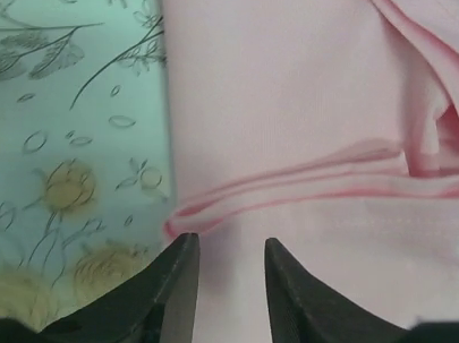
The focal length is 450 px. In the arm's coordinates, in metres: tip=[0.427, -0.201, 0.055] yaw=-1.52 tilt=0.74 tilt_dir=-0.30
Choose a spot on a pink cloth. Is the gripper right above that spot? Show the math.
Pink cloth: at (385, 78)
Going straight down, the gripper lands at: (208, 226)
Error right in the picture ≈ 0.077 m
Error up in the picture ≈ 0.059 m
Picture right, in the arm's axes = (cos(yaw), sin(yaw)) = (cos(-1.52), sin(-1.52)) = (0.051, -0.999)
Picture up, in the arm's axes = (-sin(yaw), cos(yaw)) = (0.999, 0.051)
Move = error right · picture right + error up · picture up = 0.077 · (0.051, -0.999) + 0.059 · (0.999, 0.051) = (0.063, -0.074) m
Goal = tip + move = (0.427, -0.201) + (0.063, -0.074) = (0.490, -0.275) m
Distance to move = √(0.063² + (-0.074)²) = 0.097 m
Lined up (within 0.02 m)? 0.097 ≥ 0.02, so no
